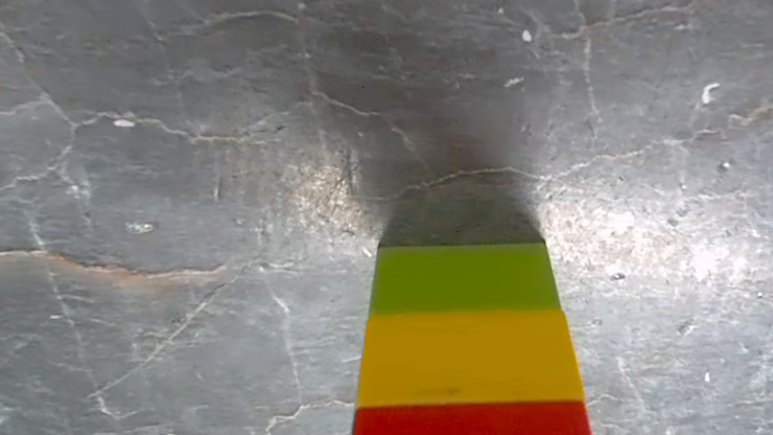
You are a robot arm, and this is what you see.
### What does the yellow brick at 432,358 measure lengthwise? (Unit: cm) Return JSON.
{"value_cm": 3.1}

### How far is the lime-green brick at 495,275 from me, looking through this camera? (Unit: cm) Return JSON.
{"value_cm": 12.0}

